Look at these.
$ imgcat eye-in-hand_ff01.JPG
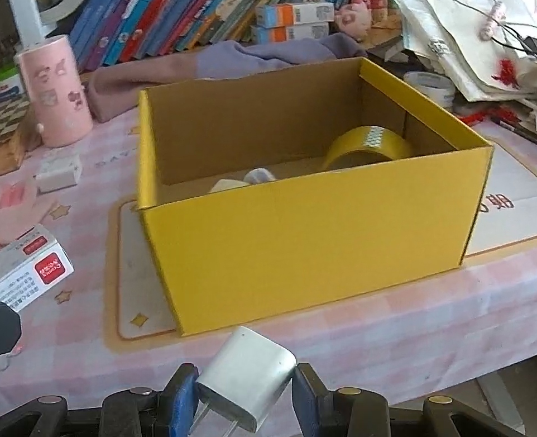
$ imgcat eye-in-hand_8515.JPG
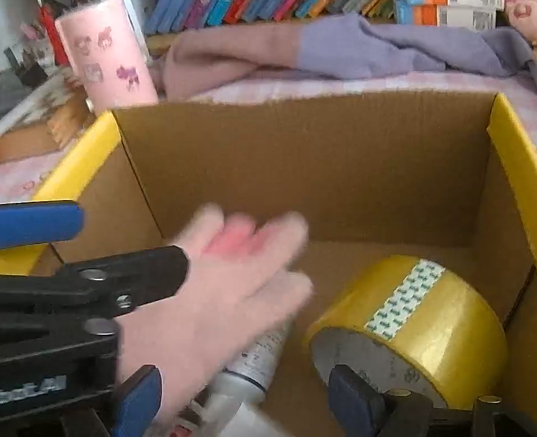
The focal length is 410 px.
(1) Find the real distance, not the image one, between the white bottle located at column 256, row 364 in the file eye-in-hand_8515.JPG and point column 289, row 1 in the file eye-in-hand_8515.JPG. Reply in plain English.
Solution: 0.580 m or so.
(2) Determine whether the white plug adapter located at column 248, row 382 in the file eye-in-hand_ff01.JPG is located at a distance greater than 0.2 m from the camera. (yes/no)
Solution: No
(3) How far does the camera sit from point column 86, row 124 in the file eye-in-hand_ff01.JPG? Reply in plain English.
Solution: 0.599 m, roughly.
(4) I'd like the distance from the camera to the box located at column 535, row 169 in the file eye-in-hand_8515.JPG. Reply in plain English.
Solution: The box located at column 535, row 169 in the file eye-in-hand_8515.JPG sits about 0.148 m away.
